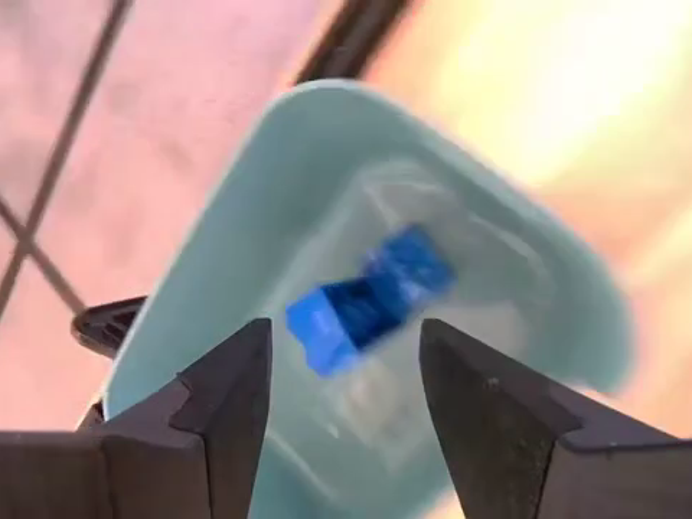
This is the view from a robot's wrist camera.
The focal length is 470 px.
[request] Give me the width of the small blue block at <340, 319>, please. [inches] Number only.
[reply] 1.6
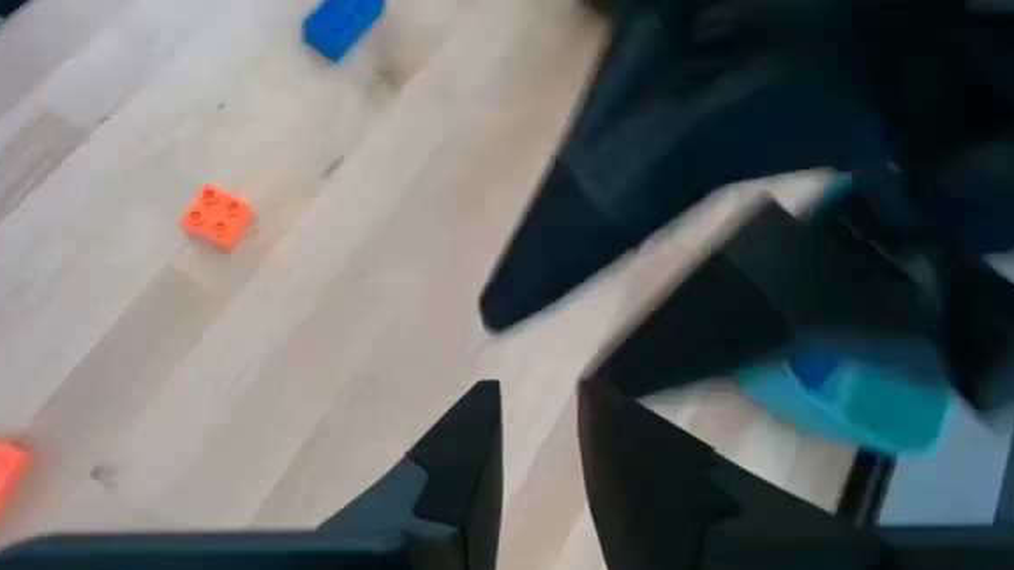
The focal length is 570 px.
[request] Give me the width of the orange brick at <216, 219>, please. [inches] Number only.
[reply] 1.5
